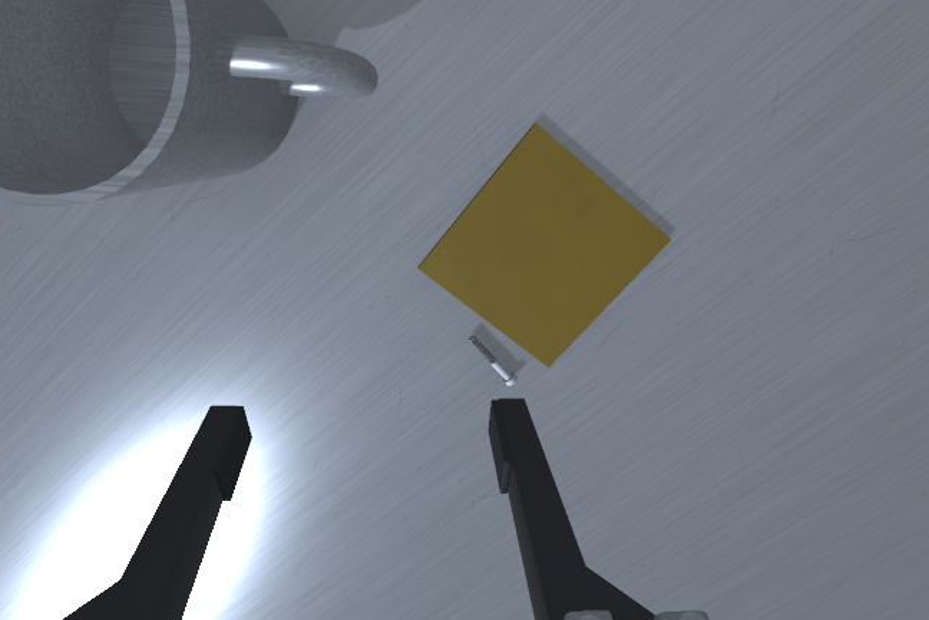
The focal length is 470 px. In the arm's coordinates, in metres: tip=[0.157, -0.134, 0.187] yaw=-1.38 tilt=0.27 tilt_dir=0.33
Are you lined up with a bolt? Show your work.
Bolt: pixel (493, 362)
Where the gripper would land: (395, 286)
Gap right in the image ≈ 0.045 m
Gap up in the image ≈ -0.036 m
Image right, in the arm's axes = (cos(yaw), sin(yaw)) = (cos(-1.38), sin(-1.38)) = (0.190, -0.982)
Image up, in the arm's axes = (-sin(yaw), cos(yaw)) = (0.982, 0.190)
Move = gap right * image right + gap up * image up = 0.045 * (0.190, -0.982) + (-0.036) * (0.982, 0.190) = (-0.027, -0.051) m
Target = tip + move = (0.157, -0.134) + (-0.027, -0.051) = (0.130, -0.185) m
Distance to move = sqrt((-0.027)^2 + (-0.051)^2) = 0.058 m
Lined up (within 0.02 m)? 0.058 >= 0.02, so no
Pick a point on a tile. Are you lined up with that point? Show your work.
Tile: pixel (544, 247)
Where the gripper would land: (395, 286)
Gap right in the image ≈ 0.066 m
Gap up in the image ≈ 0.018 m
Image right, in the arm's axes = (cos(yaw), sin(yaw)) = (cos(-1.38), sin(-1.38)) = (0.190, -0.982)
Image up, in the arm's axes = (-sin(yaw), cos(yaw)) = (0.982, 0.190)
Move = gap right * image right + gap up * image up = 0.066 * (0.190, -0.982) + 0.018 * (0.982, 0.190) = (0.030, -0.061) m
Target = tip + move = (0.157, -0.134) + (0.030, -0.061) = (0.187, -0.195) m
Distance to move = sqrt(0.030^2 + (-0.061)^2) = 0.068 m
Lined up (within 0.02 m)? 0.068 >= 0.02, so no
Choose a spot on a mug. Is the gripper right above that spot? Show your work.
Mug: pixel (88, 48)
Where the gripper would land: (395, 286)
Gap right in the image ≈ -0.110 m
Gap up in the image ≈ 0.100 m
Image right, in the arm's axes = (cos(yaw), sin(yaw)) = (cos(-1.38), sin(-1.38)) = (0.190, -0.982)
Image up, in the arm's axes = (-sin(yaw), cos(yaw)) = (0.982, 0.190)
Move = gap right * image right + gap up * image up = -0.110 * (0.190, -0.982) + 0.100 * (0.982, 0.190) = (0.077, 0.127) m
Target = tip + move = (0.157, -0.134) + (0.077, 0.127) = (0.234, -0.007) m
Distance to move = sqrt(0.077^2 + 0.127^2) = 0.149 m
Lined up (within 0.02 m)? 0.149 >= 0.02, so no
